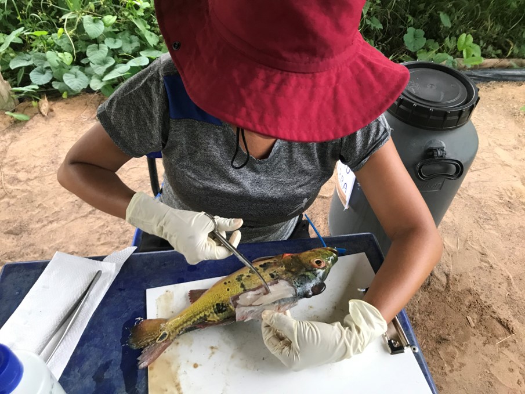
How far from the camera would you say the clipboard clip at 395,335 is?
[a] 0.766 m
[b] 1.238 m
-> [a]
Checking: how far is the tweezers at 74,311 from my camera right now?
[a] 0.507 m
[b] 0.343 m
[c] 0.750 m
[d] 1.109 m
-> [c]
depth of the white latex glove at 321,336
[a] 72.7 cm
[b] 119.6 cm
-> [a]
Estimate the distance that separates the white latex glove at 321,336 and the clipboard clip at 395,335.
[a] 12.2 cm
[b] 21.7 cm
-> [a]
